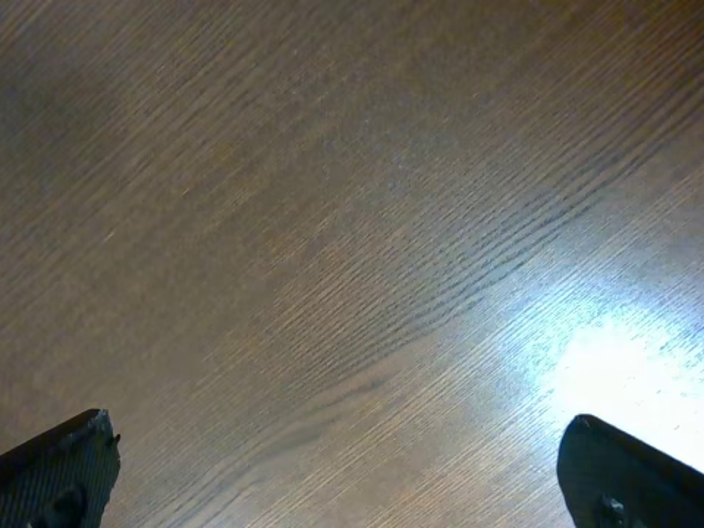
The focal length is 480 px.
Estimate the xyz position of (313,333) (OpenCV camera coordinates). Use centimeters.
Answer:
(-2.3, 4.1, 28.1)

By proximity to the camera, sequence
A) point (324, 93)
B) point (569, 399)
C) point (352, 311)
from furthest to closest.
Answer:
point (569, 399) → point (352, 311) → point (324, 93)

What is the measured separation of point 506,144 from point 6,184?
0.278m

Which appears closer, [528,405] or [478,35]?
[478,35]

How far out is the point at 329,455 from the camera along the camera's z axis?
29.6 cm

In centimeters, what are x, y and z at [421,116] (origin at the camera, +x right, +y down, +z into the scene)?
(3.9, -8.2, 26.5)

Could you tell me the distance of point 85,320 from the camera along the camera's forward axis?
0.268 meters

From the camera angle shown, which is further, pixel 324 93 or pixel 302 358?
pixel 302 358

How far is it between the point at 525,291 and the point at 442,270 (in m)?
0.053

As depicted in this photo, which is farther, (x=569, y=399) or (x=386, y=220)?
(x=569, y=399)

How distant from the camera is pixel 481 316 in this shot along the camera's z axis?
28.8 cm

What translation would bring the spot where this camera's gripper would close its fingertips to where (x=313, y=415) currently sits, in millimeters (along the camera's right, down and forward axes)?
(-21, 58, 196)

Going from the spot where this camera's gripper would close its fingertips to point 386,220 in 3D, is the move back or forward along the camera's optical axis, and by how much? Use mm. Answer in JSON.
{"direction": "forward", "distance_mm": 179}

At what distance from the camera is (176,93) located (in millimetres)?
252

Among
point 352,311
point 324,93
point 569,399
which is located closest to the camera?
point 324,93

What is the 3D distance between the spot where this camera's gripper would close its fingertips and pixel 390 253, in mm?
189

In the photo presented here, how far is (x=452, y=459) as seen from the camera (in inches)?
11.96

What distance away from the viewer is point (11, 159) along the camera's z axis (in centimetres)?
25.0

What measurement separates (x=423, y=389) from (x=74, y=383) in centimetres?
20.8

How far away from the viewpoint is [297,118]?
0.260 meters

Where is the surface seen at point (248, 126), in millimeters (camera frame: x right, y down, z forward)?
(-57, -75, 258)

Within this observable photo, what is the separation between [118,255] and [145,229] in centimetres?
2.2

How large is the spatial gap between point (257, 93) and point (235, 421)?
7.55 inches

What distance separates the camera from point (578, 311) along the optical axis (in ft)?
0.962

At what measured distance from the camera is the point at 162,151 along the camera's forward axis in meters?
0.256

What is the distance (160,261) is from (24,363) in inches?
3.99

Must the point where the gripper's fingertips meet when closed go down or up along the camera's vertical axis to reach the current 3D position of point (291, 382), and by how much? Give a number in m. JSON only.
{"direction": "down", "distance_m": 0.036}
